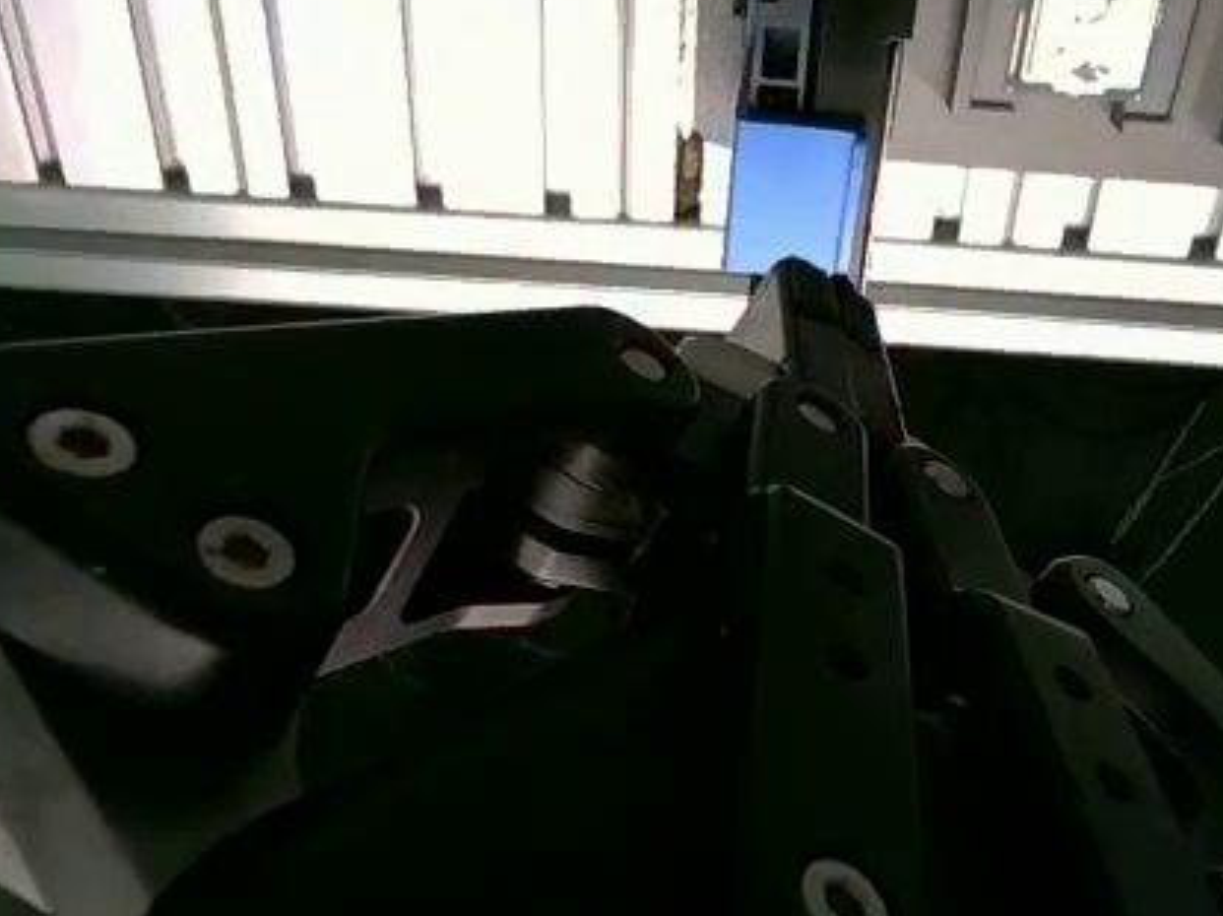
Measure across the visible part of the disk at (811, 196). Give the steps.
Real span ≈ 2.1 cm
Edges: (732, 190), (861, 201)
Span in pixels = √((861 - 732)² + (201 - 190)²) = 129 px
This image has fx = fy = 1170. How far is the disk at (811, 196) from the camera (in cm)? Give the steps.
Depth = focal length × real span / span in pixels = 1170 × 2.1 / 129 = 19.0 cm
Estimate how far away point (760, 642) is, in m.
0.081
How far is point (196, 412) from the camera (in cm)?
8.1
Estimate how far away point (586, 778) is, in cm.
7.5
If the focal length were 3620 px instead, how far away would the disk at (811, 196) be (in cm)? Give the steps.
Depth = focal length × real span / span in pixels = 3620 × 2.1 / 129 = 58.9 cm
